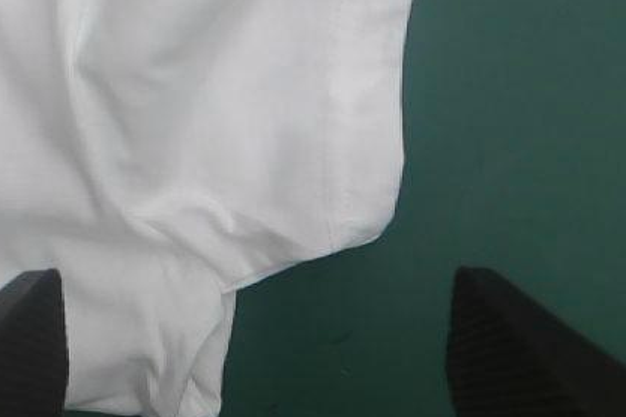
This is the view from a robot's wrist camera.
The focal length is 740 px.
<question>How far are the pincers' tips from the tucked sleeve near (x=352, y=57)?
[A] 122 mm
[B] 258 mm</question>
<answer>[A] 122 mm</answer>
